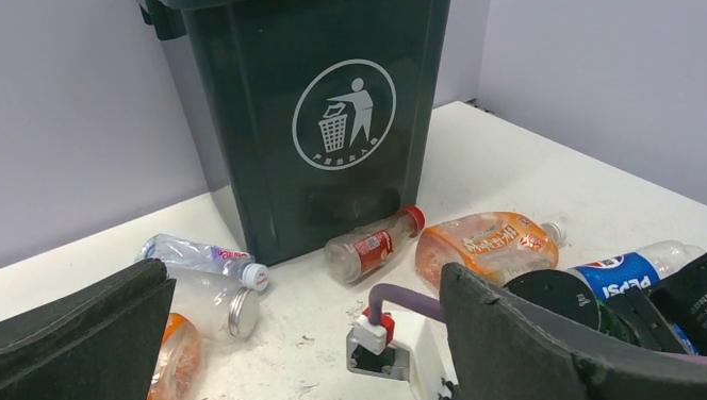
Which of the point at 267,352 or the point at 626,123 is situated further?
the point at 626,123

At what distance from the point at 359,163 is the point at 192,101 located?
0.210 metres

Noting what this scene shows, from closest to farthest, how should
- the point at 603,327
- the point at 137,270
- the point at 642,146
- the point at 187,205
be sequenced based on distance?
the point at 137,270
the point at 603,327
the point at 187,205
the point at 642,146

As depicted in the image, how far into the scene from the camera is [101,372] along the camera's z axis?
9.8 centimetres

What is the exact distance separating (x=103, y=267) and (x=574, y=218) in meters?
0.654

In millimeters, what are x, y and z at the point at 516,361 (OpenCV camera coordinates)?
(32, 32, 92)

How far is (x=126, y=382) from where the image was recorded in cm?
11.1

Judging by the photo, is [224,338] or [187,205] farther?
[187,205]

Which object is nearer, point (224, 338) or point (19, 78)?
point (224, 338)

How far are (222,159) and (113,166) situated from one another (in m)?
0.251

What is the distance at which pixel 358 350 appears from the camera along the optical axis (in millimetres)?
269

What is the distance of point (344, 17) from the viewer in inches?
17.41

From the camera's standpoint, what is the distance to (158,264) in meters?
0.135

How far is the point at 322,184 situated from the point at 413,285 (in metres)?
0.166

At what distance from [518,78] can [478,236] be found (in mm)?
488

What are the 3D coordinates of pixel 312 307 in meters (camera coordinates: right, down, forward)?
(-0.049, 0.128, 0.538)

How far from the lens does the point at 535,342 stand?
8.5 centimetres

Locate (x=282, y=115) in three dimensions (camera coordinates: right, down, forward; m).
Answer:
(-0.073, -0.086, 0.468)

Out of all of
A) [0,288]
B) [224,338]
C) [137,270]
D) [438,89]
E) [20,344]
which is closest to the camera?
[20,344]

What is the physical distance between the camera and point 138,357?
0.119 m

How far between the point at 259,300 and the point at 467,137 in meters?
0.507

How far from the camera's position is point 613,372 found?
0.210 feet

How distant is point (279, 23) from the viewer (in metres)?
0.413
